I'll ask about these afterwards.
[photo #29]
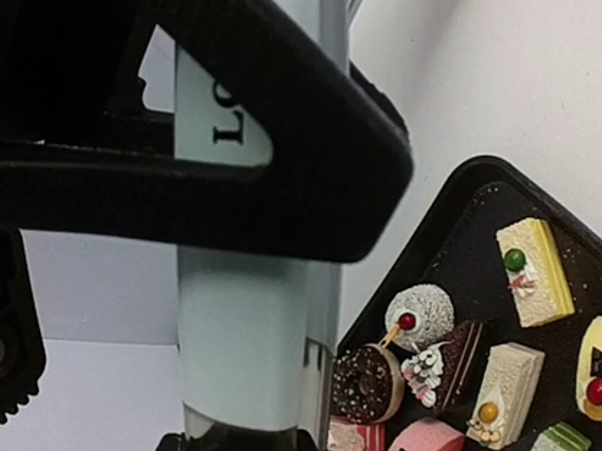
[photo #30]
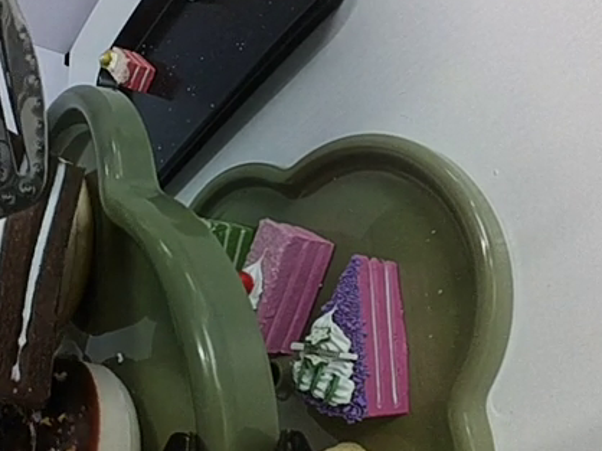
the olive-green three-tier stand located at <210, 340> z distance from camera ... 9.7 cm
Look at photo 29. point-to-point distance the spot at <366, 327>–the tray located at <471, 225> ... 12.8 cm
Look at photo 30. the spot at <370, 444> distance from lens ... 22.1 cm
